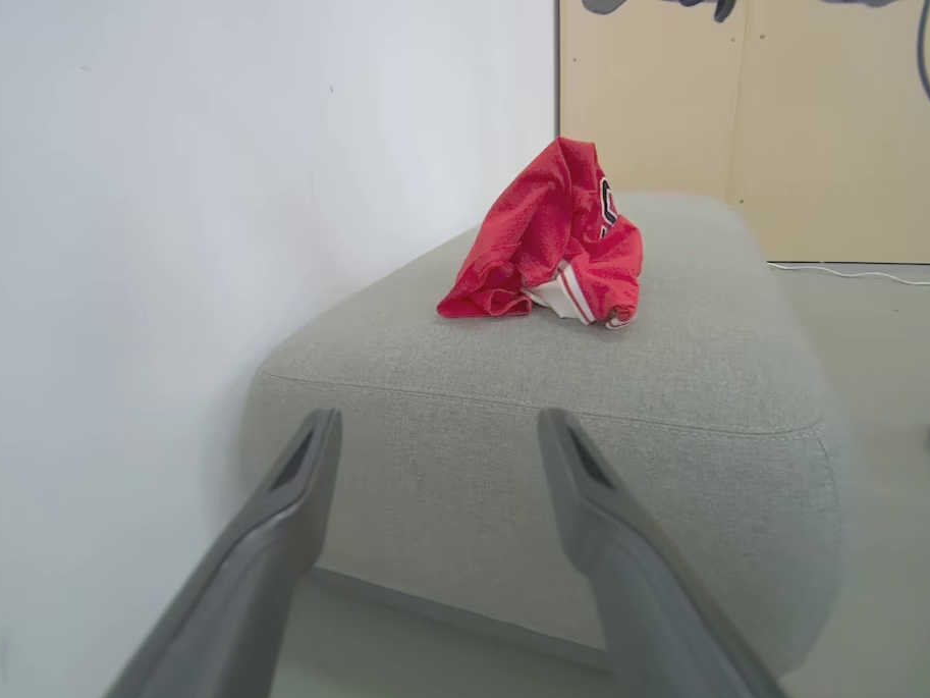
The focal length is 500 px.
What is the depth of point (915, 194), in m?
1.49
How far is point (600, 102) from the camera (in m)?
1.65
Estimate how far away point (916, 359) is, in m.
1.05
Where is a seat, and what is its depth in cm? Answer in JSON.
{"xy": [664, 377], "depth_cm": 36.1}
